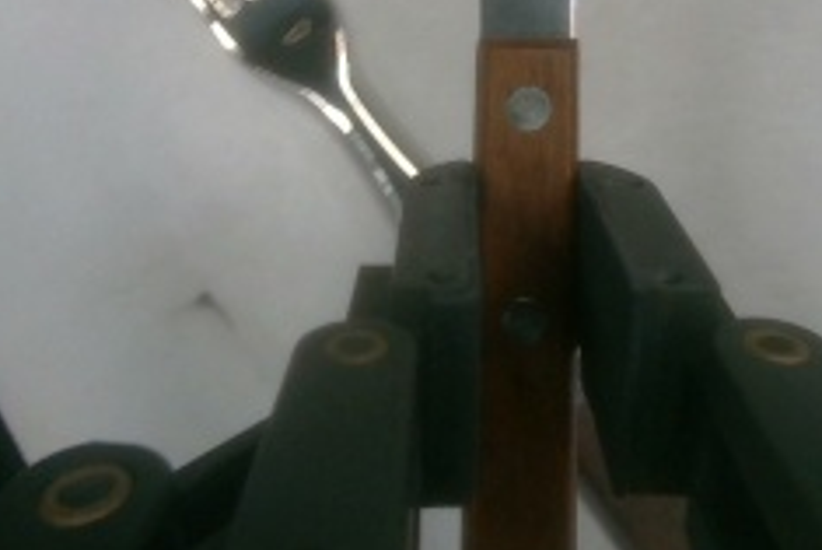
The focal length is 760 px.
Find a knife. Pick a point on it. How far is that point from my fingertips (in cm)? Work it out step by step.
Where the fingertips would meet: at (517, 217), depth ~ 11.2 cm
Knife: at (522, 509), depth ~ 8.5 cm
Forward = object depth - fingertip depth = 8.5 - 11.2 = -2.7 cm
Right of the fingertips ~ -0.1 cm
Down from the fingertips ~ 3.1 cm
Total distance = sqrt(forward**2 + right**2 + down**2) = sqrt((-2.7)**2 + (-0.1)**2 + 3.1**2) = 4.1 cm
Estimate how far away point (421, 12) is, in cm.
16.5
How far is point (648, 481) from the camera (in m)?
0.07
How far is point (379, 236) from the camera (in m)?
0.16
